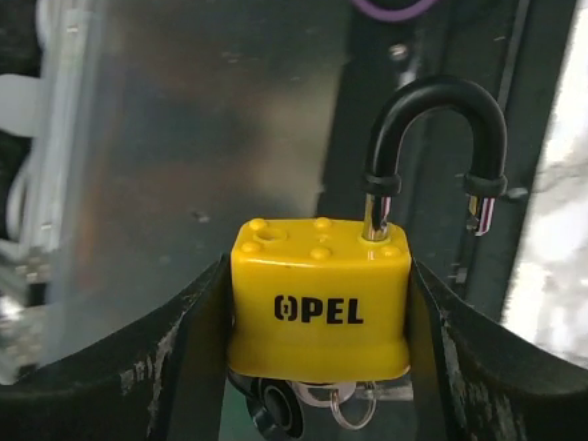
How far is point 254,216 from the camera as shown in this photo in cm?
45.8

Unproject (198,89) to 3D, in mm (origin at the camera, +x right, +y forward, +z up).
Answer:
(-90, 503, 124)

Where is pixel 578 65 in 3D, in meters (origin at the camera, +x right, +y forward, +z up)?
(0.168, 0.292, 0.092)

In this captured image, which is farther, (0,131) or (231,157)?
(0,131)

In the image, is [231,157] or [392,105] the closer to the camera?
[392,105]

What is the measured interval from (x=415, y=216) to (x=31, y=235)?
550mm

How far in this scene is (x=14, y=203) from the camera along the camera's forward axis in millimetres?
816

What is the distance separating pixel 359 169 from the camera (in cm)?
38.9

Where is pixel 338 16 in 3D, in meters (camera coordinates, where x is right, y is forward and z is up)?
(0.034, 0.399, 0.158)

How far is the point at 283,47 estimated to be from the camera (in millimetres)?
434

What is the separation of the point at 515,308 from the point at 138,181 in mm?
402

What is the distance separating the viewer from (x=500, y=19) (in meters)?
0.322

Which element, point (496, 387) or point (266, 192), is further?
point (266, 192)

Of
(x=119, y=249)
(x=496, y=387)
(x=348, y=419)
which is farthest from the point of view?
(x=119, y=249)

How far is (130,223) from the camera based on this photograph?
575mm

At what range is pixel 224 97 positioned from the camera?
0.480m

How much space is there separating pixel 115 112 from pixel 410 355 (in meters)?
0.536

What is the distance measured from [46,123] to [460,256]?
22.55 inches

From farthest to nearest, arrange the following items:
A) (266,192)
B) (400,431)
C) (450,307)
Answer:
(266,192), (400,431), (450,307)

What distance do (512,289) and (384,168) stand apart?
23.7 cm

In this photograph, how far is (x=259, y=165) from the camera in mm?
454

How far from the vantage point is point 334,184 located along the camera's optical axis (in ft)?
1.324

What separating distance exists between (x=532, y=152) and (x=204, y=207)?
0.298m
